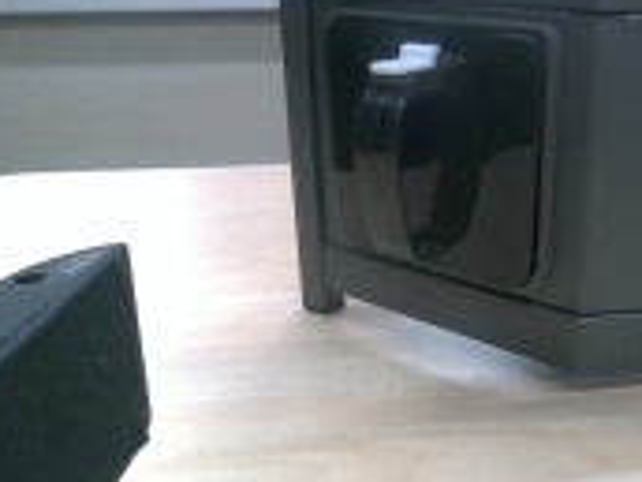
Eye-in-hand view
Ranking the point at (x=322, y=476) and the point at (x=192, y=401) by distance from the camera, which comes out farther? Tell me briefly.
The point at (x=192, y=401) is further away.
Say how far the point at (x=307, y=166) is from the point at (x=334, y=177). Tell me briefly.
Somewhere around 0.9 cm.
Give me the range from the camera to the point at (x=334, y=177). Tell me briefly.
23.9 cm, roughly.
